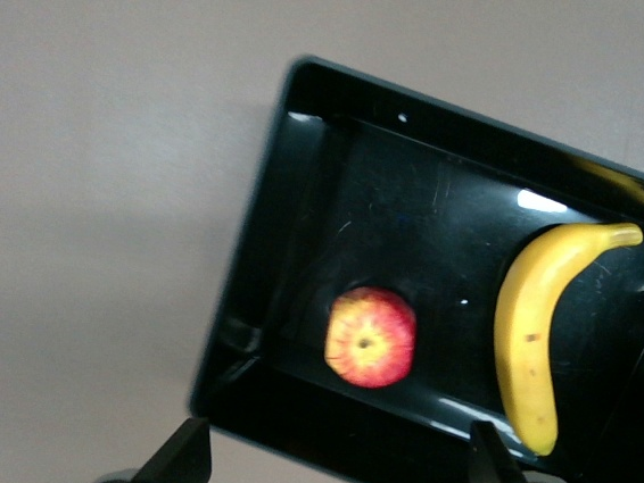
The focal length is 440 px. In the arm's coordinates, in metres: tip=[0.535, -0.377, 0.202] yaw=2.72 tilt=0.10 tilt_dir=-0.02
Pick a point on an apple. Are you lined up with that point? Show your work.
Apple: at (372, 339)
Spot straight below the gripper: (371, 341)
Gap right in the picture ≈ 0.001 m
Gap up in the picture ≈ 0.002 m
Picture right, in the arm's axes = (cos(yaw), sin(yaw)) = (cos(2.72), sin(2.72)) = (-0.912, 0.409)
Picture up, in the arm's axes = (-sin(yaw), cos(yaw)) = (-0.409, -0.912)
Move = gap right × picture right + gap up × picture up = 0.001 × (-0.912, 0.409) + 0.002 × (-0.409, -0.912) = (-0.002, -0.001) m
Target = tip + move = (0.535, -0.377) + (-0.002, -0.001) = (0.533, -0.378) m
Distance to move = √((-0.002)² + (-0.001)²) = 0.002 m
Lined up (within 0.02 m)? 0.002 < 0.02, so yes
